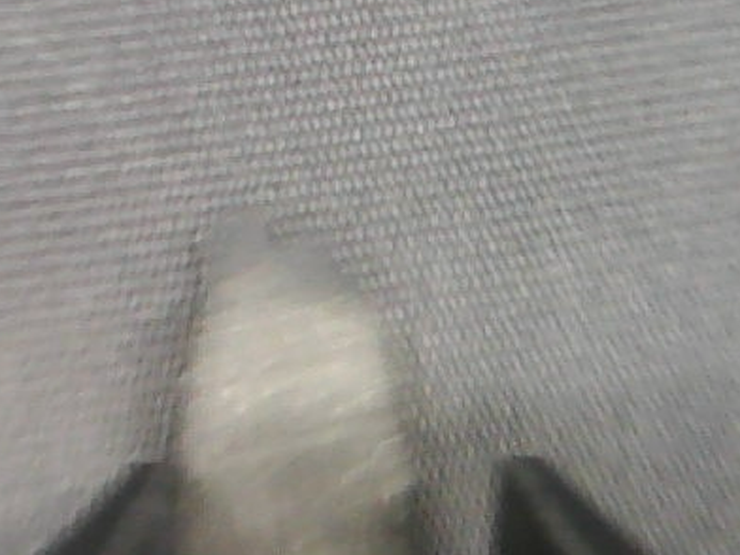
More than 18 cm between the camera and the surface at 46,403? Nope.
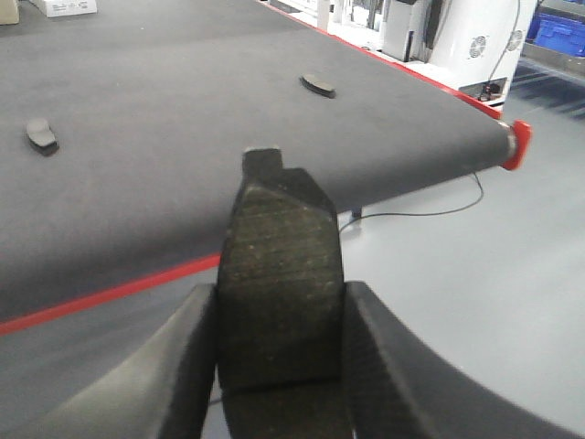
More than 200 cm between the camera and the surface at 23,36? Nope.
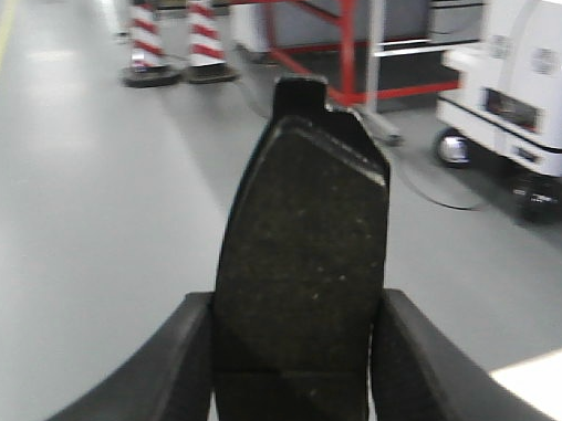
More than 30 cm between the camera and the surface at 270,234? Nope.
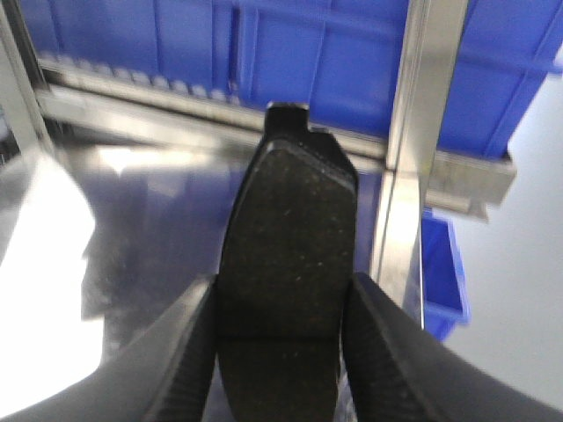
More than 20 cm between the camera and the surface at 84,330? Yep.
